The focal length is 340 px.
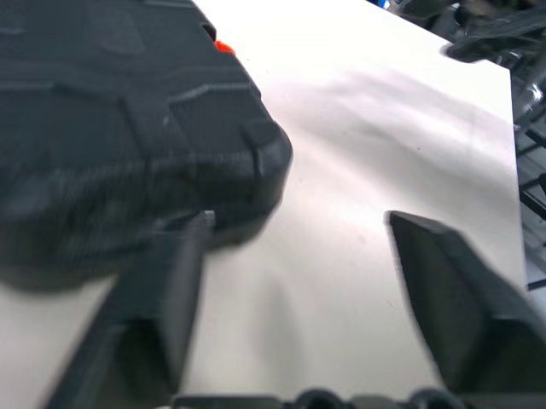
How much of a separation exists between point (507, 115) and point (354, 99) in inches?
10.20

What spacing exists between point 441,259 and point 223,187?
9.4cm

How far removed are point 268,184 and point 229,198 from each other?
19 mm

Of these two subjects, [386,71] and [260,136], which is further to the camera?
[386,71]

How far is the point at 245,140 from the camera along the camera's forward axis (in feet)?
0.497

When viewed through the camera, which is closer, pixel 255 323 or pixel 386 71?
pixel 255 323

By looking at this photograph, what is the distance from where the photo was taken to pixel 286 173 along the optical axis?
164 mm

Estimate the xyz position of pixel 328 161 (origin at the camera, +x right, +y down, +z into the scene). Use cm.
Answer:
(4.0, -3.2, 24.0)

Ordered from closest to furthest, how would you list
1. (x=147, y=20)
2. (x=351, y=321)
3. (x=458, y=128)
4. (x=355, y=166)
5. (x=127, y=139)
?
(x=127, y=139) → (x=351, y=321) → (x=147, y=20) → (x=355, y=166) → (x=458, y=128)

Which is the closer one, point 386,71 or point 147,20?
point 147,20

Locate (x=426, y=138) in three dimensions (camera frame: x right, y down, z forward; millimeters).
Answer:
(148, -64, 316)

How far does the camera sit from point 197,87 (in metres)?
0.169

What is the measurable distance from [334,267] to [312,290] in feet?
0.068

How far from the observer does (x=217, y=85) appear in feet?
0.577

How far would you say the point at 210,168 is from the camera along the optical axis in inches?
5.40

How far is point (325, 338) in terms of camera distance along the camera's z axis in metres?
0.149

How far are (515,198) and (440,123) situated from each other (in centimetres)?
10.5

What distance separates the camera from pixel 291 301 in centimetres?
15.8

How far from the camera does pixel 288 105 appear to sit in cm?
27.3

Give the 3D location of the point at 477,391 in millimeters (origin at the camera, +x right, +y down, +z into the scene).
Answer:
(45, 40, 71)

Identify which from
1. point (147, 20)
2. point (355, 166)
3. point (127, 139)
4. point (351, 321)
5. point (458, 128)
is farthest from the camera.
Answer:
point (458, 128)

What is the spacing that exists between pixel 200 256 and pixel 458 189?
247mm

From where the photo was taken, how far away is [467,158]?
12.36 inches
